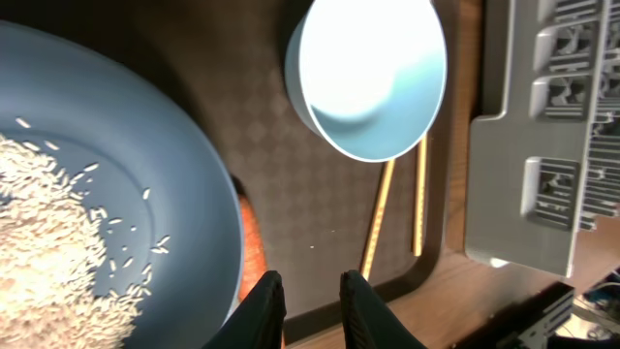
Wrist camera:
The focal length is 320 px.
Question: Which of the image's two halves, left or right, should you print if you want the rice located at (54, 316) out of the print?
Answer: right

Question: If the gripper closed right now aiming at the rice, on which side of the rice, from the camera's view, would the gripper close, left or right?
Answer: right

